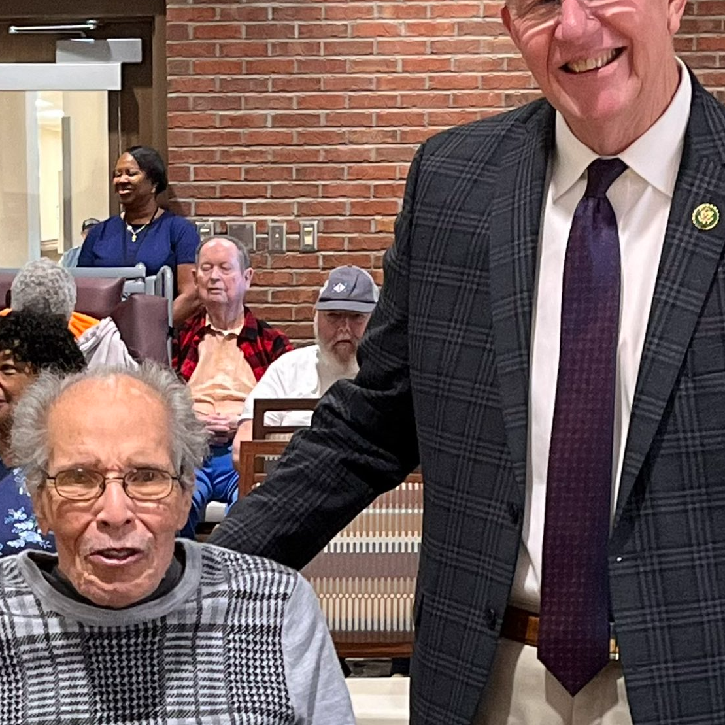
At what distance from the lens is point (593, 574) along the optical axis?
5.19 ft

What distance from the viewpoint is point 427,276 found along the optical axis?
1722 millimetres

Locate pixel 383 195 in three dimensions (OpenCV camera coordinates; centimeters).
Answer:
(8, -65, 665)

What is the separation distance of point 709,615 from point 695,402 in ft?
0.65

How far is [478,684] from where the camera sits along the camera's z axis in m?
1.64

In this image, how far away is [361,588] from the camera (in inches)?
131

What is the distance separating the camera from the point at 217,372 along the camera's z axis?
17.7 ft

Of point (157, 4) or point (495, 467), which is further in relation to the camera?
point (157, 4)

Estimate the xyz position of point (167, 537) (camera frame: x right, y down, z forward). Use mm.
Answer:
(-209, 188, 1794)

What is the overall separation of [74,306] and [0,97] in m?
2.22

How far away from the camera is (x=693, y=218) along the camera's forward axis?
1.59 metres

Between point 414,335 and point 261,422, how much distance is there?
220cm

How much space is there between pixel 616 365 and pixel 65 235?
556 cm

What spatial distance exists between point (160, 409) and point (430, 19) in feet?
16.3

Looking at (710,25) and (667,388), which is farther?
(710,25)

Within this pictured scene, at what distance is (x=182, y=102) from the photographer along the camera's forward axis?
21.7 feet

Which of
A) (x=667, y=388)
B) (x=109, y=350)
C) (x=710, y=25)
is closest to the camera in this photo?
(x=667, y=388)

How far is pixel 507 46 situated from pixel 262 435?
3.00 metres

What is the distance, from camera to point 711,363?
5.13 feet

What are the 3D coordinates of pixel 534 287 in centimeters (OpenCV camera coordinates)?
(17, -7, 165)

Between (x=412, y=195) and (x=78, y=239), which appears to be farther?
(x=78, y=239)

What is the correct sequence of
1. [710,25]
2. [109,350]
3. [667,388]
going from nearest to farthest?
[667,388], [109,350], [710,25]

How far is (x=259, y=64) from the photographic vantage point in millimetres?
6615
